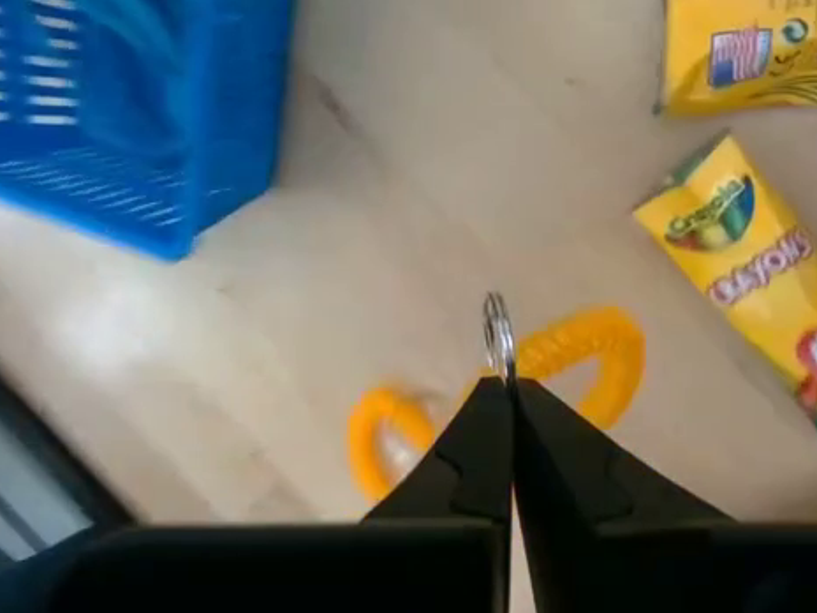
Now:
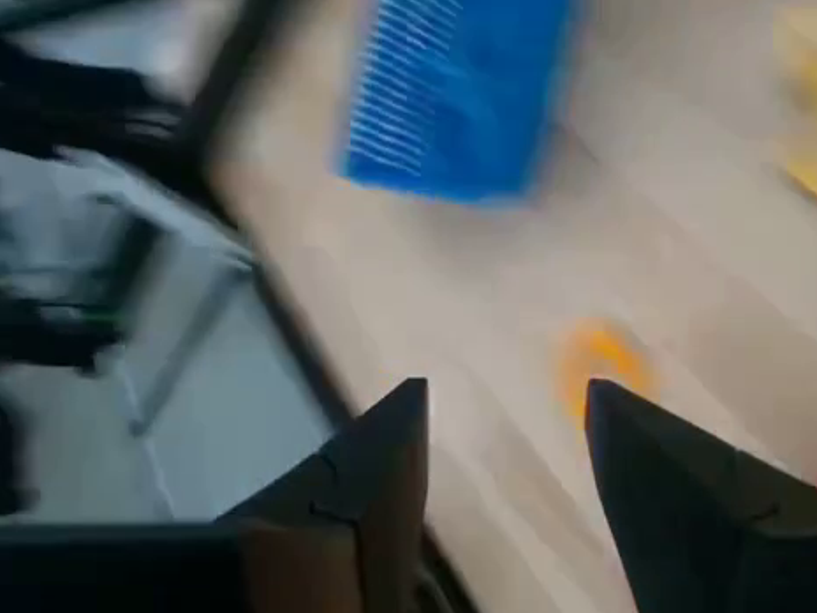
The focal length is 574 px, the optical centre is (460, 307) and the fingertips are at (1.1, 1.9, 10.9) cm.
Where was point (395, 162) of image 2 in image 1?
[5, 114]
